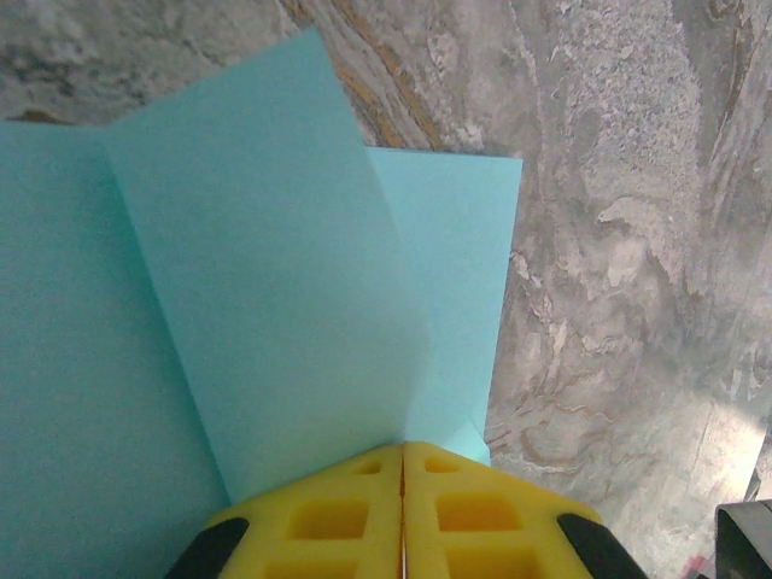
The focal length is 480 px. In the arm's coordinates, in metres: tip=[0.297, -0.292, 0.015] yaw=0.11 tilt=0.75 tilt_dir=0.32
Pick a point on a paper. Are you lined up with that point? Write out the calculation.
Paper: pixel (265, 278)
Spot straight below the gripper: (395, 466)
Gap right in the image ≈ -0.025 m
Gap up in the image ≈ 0.044 m
Image right, in the arm's axes = (cos(yaw), sin(yaw)) = (cos(0.11), sin(0.11)) = (0.994, 0.110)
Image up, in the arm's axes = (-sin(yaw), cos(yaw)) = (-0.110, 0.994)
Move = gap right × image right + gap up × image up = -0.025 × (0.994, 0.110) + 0.044 × (-0.110, 0.994) = (-0.030, 0.041) m
Goal = tip + move = (0.297, -0.292) + (-0.030, 0.041) = (0.267, -0.251) m
Length of the move = √((-0.030)² + 0.041²) = 0.051 m
Lined up (within 0.02 m)? 0.051 ≥ 0.02, so no
